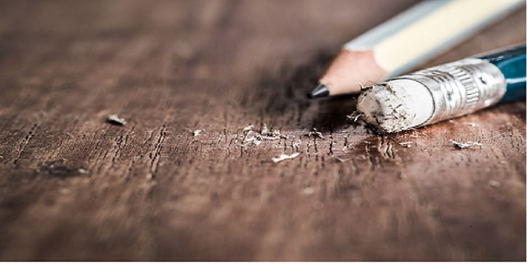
Question: Is the metal ferrule at x=460, y=87 more than 0.68 inches wide, edge to edge? Answer yes or no.
Answer: No

Question: what is distance of the metal ferrule at x=460, y=87 to the camera
A rough figure will do.
Answer: 5 inches

